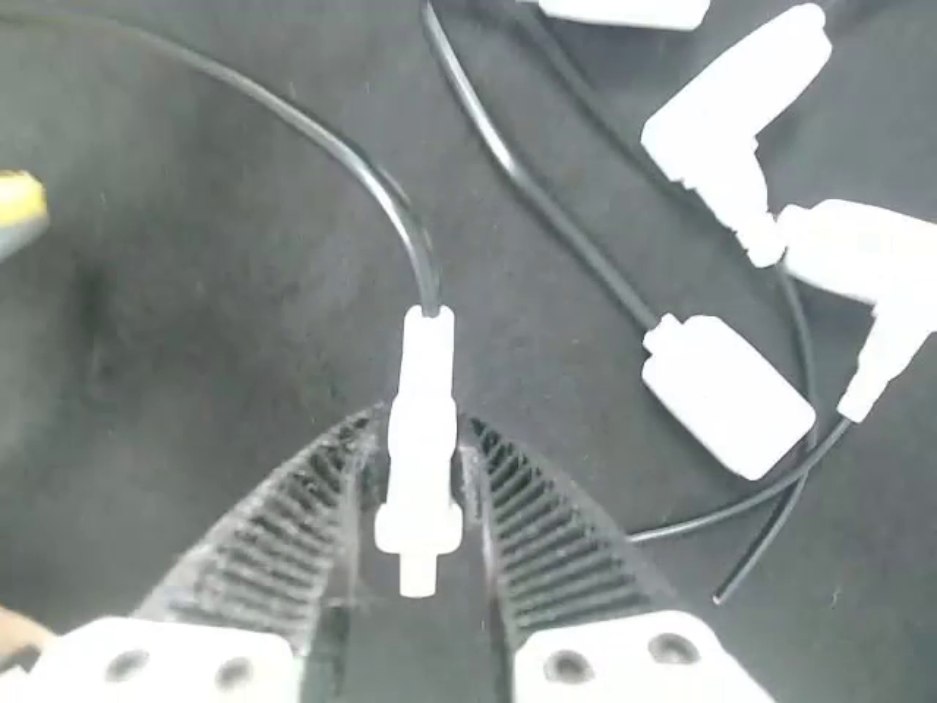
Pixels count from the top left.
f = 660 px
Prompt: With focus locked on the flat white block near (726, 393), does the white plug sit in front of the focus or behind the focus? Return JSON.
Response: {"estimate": "in front of the focus"}

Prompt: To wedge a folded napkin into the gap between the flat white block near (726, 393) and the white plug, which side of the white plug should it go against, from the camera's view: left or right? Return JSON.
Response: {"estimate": "right"}

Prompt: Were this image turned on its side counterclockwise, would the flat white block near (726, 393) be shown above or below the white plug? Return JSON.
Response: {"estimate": "above"}

